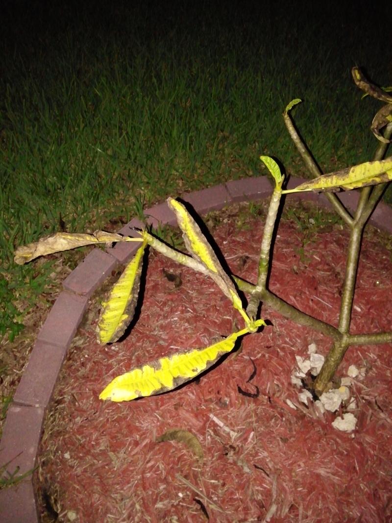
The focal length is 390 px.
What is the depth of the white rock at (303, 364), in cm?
159.0
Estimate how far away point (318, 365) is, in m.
1.59
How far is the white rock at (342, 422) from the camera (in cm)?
145.6
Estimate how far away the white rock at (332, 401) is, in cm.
148.9
